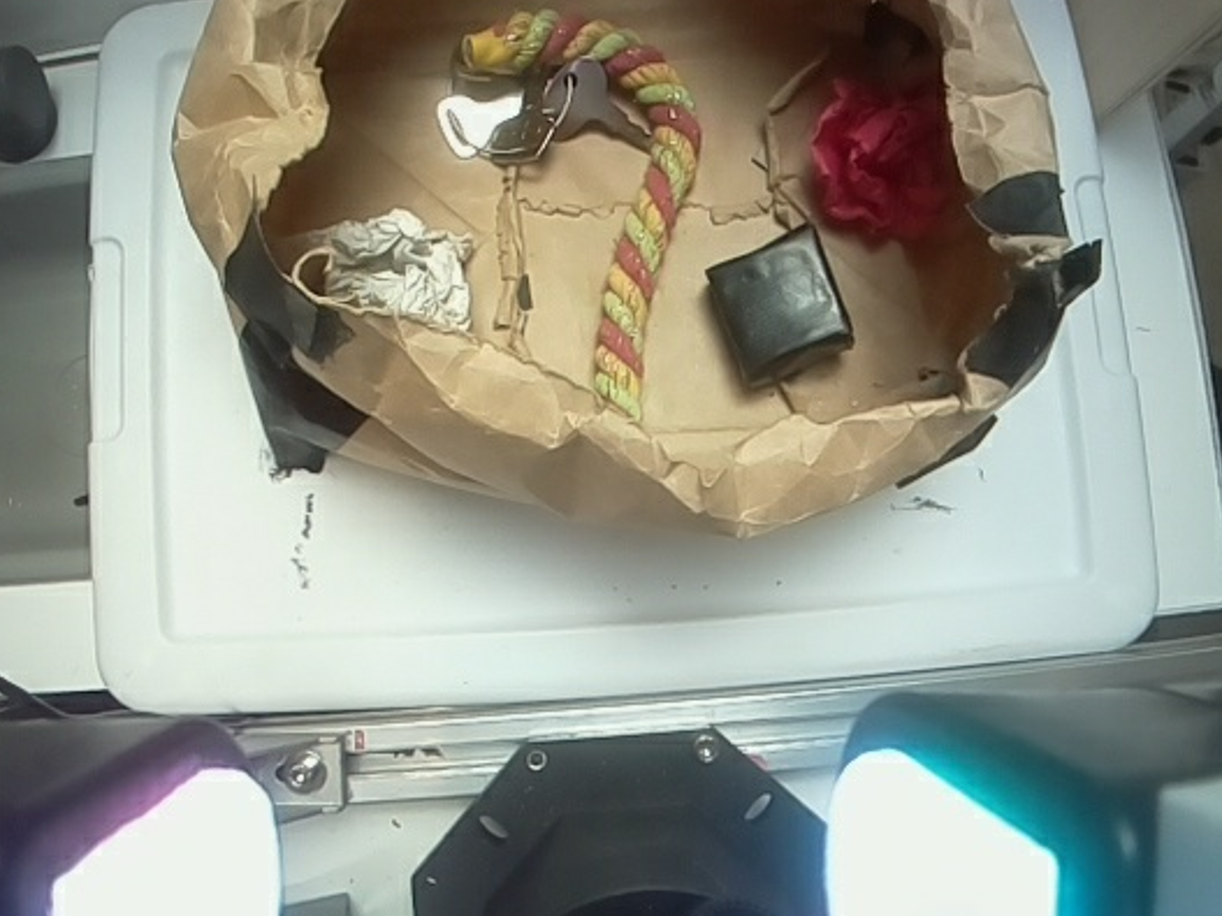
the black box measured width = 4.1 centimetres
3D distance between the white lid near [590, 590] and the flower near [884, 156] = 18.1 centimetres
